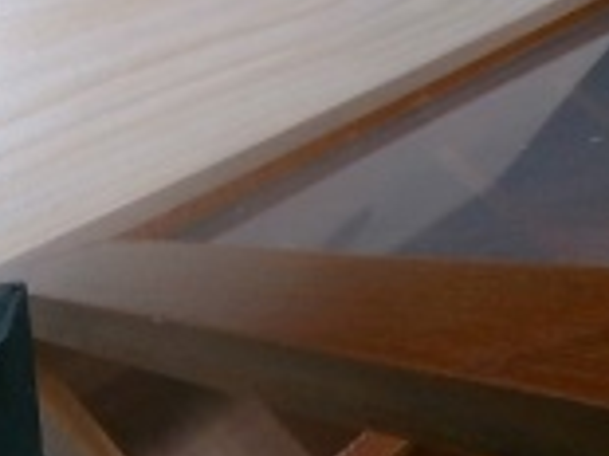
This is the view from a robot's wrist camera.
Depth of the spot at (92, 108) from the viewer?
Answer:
Roughly 29 centimeters from the viewpoint.
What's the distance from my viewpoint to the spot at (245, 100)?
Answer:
Depth: 31 centimeters.
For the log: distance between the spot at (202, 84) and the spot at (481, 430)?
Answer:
approx 25 centimeters
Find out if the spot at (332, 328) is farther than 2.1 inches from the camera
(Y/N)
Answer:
Y.
